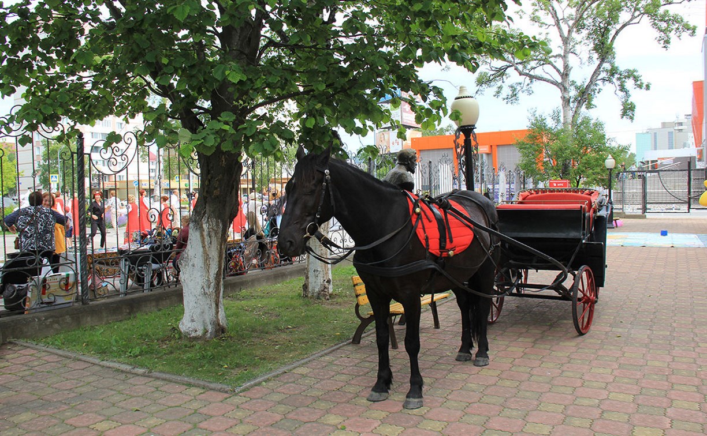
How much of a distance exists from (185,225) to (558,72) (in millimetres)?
25574

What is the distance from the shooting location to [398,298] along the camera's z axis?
441 centimetres

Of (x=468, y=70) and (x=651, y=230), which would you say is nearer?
(x=468, y=70)

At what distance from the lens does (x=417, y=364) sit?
14.4 ft

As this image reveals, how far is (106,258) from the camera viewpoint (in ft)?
22.9

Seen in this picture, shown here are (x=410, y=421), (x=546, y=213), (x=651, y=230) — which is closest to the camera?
(x=410, y=421)

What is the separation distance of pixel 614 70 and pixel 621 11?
3.10 meters

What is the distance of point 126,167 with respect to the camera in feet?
23.2

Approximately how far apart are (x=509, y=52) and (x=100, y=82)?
4490 millimetres

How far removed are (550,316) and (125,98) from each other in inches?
250

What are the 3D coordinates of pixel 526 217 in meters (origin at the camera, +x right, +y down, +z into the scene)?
(2.30, 0.00, 6.77)

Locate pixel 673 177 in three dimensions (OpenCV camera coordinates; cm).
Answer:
(1932, -246, 3081)

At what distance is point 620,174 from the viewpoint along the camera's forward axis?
30438mm

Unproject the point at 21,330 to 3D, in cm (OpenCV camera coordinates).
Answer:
(-397, 135, 610)

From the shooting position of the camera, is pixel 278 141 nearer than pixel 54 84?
Yes

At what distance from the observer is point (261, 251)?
33.4 ft

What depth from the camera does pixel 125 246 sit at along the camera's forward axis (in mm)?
10008

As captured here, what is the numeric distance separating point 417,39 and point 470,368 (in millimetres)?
3378

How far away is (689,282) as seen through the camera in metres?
9.48

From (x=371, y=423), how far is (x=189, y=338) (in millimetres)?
2914

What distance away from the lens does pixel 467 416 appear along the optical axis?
4.03 m

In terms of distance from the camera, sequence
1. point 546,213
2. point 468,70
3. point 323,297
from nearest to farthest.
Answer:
point 468,70
point 546,213
point 323,297

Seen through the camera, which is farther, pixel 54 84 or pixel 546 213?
pixel 546 213
